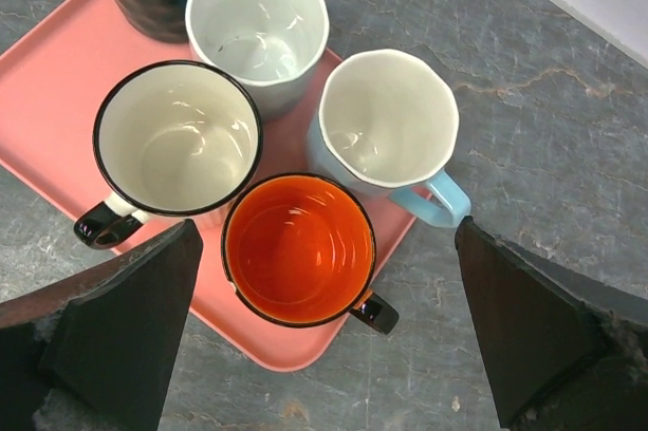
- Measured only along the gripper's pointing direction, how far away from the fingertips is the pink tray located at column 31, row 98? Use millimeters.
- 168 mm
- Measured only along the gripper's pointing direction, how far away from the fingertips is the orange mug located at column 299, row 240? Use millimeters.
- 100 mm
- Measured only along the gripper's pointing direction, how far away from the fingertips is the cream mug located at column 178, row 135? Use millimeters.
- 157 mm
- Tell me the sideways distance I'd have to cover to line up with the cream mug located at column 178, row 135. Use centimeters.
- 11.3 cm left
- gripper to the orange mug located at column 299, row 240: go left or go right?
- Left
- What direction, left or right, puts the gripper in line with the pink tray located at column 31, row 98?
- Left
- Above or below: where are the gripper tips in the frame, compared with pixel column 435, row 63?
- Below
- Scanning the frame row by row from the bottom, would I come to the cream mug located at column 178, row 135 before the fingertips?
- No
